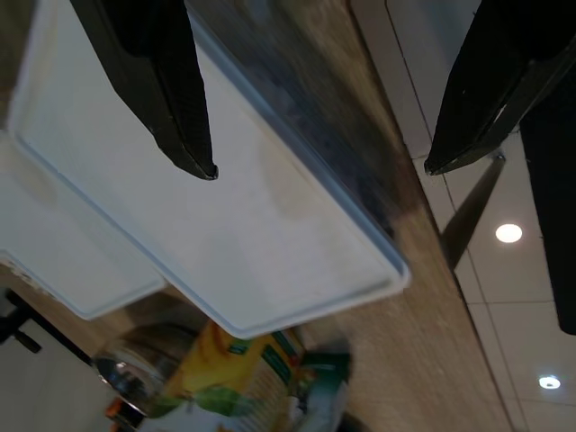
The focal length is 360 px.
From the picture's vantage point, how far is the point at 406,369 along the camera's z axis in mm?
313

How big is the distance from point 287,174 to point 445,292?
0.137m

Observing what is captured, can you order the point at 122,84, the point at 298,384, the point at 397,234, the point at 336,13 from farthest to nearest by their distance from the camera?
the point at 298,384
the point at 397,234
the point at 336,13
the point at 122,84

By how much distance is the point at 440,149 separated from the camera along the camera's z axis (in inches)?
3.97

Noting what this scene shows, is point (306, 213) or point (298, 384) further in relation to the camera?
point (298, 384)

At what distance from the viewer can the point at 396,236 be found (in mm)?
230

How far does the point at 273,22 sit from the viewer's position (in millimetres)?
179

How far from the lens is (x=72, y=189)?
28.6 cm

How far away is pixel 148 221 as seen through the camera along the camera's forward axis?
0.904 ft

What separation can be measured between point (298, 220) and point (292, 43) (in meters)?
0.098

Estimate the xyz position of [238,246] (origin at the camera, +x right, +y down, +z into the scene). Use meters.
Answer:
(-0.036, 0.018, 0.258)

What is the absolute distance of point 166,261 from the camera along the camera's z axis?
296 mm

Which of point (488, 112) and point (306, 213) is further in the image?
point (306, 213)

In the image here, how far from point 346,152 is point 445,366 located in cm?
20.4

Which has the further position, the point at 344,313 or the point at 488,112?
the point at 344,313

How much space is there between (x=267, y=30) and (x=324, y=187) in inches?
3.37

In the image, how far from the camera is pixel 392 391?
34.5cm

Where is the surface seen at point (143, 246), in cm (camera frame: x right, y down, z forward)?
(-12.0, 2.1, 29.5)

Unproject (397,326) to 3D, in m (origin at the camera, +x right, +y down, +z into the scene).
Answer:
(0.086, 0.084, 0.282)

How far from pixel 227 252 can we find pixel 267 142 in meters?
0.107

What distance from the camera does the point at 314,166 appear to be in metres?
0.179

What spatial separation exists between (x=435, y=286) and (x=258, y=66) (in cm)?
18.0

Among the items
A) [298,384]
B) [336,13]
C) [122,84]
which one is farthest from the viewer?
[298,384]
